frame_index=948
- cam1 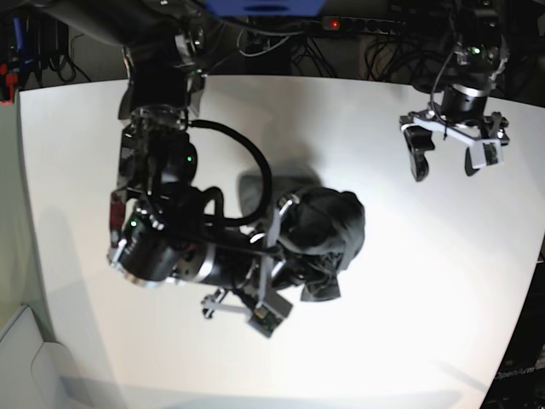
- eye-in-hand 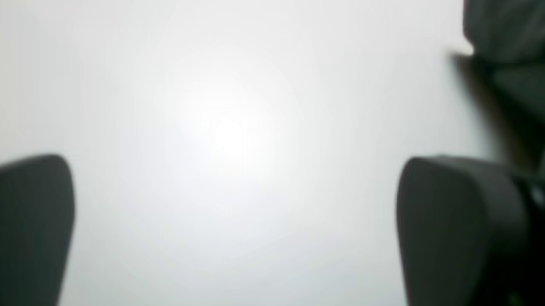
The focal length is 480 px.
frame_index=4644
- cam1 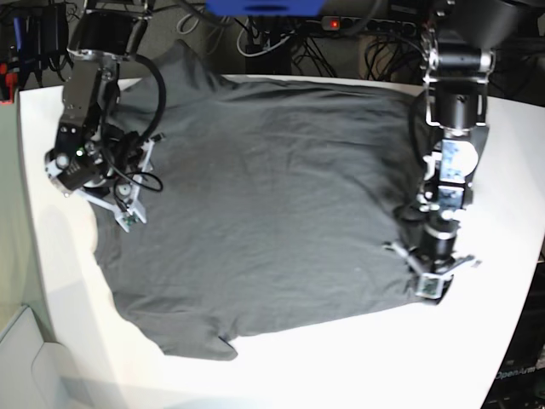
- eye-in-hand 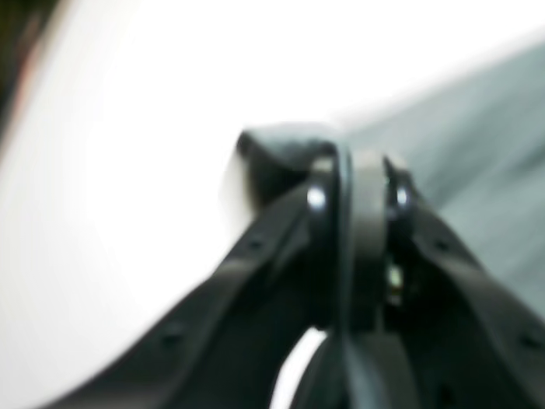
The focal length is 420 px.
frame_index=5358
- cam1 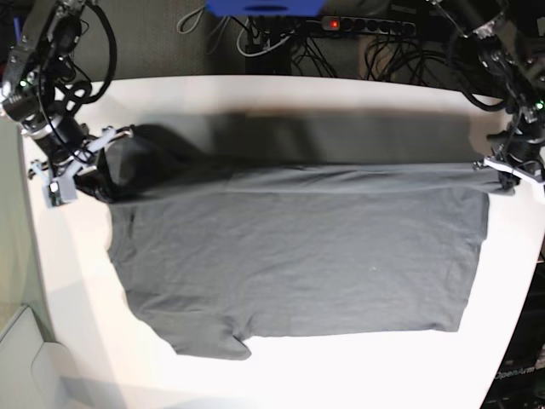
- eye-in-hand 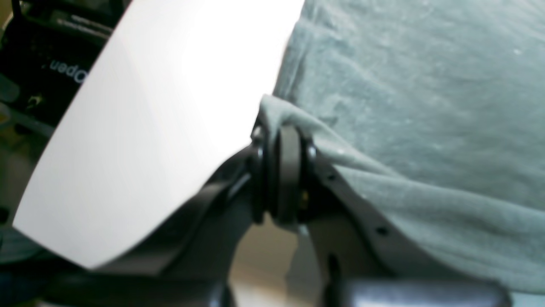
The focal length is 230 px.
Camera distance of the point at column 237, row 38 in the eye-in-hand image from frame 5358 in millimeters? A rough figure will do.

239 mm

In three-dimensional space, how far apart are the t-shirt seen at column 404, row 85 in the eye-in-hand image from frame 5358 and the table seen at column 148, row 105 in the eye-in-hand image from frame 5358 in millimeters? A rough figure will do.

250 mm

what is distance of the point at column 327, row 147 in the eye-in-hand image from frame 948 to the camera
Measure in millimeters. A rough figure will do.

269 mm

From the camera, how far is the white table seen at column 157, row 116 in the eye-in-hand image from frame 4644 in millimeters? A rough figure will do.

308 mm

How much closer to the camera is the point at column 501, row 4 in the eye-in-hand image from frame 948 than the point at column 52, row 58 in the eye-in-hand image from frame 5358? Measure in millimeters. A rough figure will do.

450 mm

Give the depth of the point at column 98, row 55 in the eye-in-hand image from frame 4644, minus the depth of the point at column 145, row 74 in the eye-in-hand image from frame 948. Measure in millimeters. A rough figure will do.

113 mm

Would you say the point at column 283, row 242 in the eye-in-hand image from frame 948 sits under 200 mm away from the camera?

no

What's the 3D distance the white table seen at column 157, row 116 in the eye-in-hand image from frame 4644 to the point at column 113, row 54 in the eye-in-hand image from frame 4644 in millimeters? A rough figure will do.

113 mm

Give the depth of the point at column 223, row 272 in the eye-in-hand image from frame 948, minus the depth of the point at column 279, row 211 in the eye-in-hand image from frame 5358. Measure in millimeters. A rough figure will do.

122 mm

